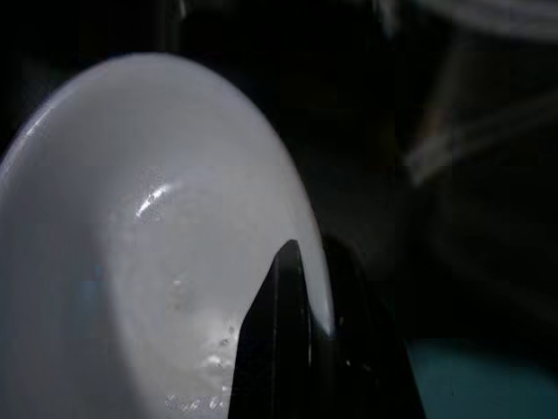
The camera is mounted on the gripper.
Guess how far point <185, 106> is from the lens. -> ~113 mm
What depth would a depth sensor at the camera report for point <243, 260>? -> ~123 mm
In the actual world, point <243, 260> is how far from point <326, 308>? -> ~55 mm
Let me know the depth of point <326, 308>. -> ~73 mm
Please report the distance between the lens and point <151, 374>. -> ~138 mm
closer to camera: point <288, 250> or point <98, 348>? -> Point <288, 250>
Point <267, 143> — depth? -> ~81 mm
